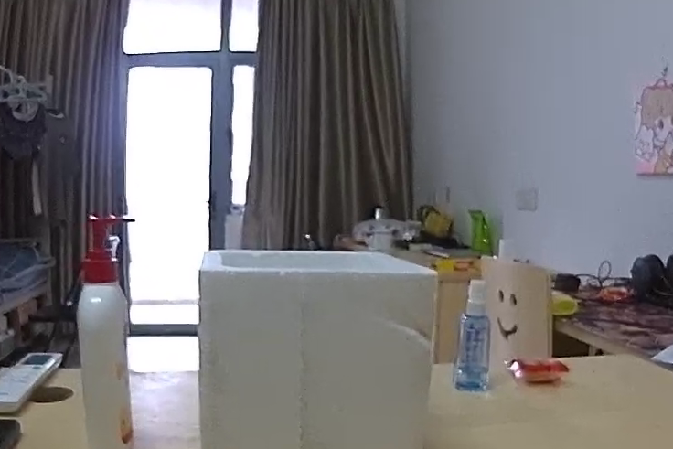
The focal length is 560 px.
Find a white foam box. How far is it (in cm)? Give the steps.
Pixel: (315, 363)
Opposite edges: (200, 364), (432, 367)
Size in the image = √((432 - 200)² + (367 - 364)²) = 232 px
Actual size ≈ 17.6 cm
Depth = focal length · actual size / size in the image = 560 · 17.6 / 232 = 42.5 cm
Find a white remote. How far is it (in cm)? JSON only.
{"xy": [20, 381], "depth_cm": 57.0}
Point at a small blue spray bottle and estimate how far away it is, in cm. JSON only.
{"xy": [473, 340], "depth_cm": 63.7}
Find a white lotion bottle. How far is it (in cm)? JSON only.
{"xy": [105, 372], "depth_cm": 41.9}
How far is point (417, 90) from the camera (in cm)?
360.5
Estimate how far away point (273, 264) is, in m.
0.548
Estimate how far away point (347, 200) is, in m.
3.847
